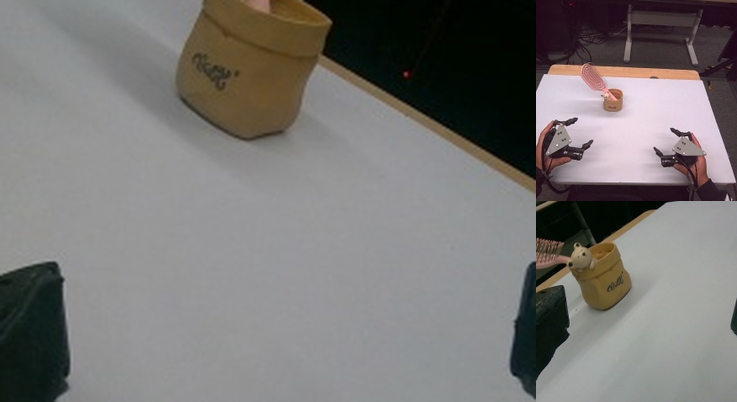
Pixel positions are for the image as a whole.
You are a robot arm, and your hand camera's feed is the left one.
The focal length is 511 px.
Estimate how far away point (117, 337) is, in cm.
17.7
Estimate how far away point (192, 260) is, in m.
0.220
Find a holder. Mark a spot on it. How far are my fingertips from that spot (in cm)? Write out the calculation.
Where the fingertips would meet: pixel (287, 280), depth ≈ 11.2 cm
Holder: pixel (248, 59), depth ≈ 29.4 cm
Forward = object depth - fingertip depth = 29.4 - 11.2 = 18.2 cm
Right of the fingertips ≈ -0.8 cm
Down from the fingertips ≈ -11.7 cm
Total distance = sqrt(forward^2 + right^2 + down^2) = sqrt(18.2^2 + (-0.8)^2 + (-11.7)^2) = 21.7 cm
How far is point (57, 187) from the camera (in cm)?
23.1
